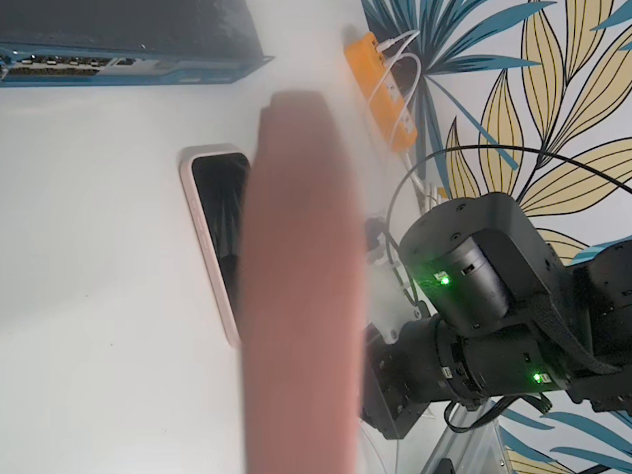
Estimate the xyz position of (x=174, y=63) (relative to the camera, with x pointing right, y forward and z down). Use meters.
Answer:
(-0.103, 0.322, -0.118)

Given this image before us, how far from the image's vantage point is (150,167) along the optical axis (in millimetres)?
327

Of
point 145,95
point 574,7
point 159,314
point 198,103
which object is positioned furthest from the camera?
point 574,7

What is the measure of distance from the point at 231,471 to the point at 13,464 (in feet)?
0.490

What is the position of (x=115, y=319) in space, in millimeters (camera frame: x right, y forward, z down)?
(-127, 281, 48)

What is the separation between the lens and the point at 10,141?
0.823 feet

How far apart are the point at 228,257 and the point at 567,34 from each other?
546mm

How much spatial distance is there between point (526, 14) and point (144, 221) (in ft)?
1.936

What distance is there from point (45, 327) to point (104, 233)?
0.212 feet

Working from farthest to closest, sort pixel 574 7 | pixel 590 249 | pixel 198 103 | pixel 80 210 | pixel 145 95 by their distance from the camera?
pixel 590 249
pixel 574 7
pixel 198 103
pixel 145 95
pixel 80 210

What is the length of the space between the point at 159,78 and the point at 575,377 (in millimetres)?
338

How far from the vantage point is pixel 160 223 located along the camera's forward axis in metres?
0.324

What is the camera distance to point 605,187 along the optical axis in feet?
2.082

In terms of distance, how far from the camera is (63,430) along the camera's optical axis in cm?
24.4

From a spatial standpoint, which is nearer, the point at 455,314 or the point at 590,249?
the point at 455,314

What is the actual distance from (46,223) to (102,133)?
73mm

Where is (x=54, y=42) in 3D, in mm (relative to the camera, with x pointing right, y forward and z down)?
(-144, 240, -100)

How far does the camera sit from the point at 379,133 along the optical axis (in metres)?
0.656

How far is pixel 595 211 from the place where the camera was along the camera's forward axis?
2.126ft

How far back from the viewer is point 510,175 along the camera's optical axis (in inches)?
27.32

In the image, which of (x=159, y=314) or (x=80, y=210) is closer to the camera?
(x=80, y=210)

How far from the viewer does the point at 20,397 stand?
0.755 feet

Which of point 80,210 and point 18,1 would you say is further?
point 80,210
